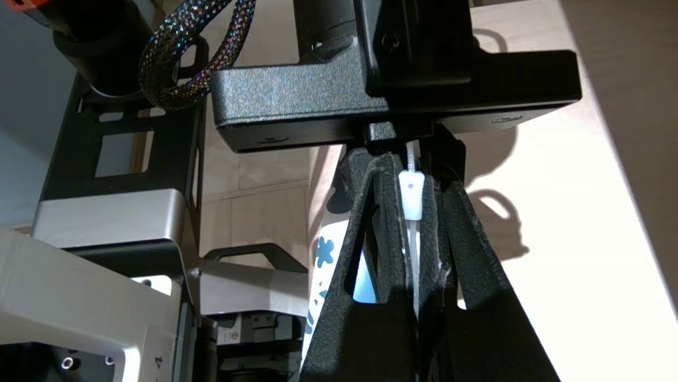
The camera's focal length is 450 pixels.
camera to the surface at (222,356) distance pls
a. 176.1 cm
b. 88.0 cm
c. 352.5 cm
b
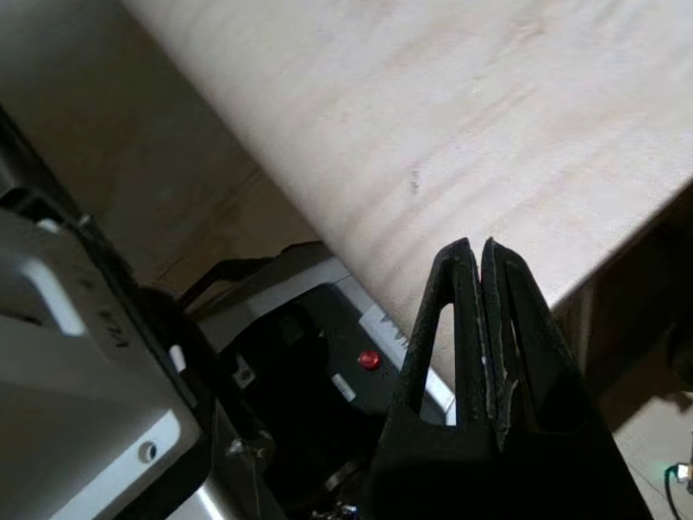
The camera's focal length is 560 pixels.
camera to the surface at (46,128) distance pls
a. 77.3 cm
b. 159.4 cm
b
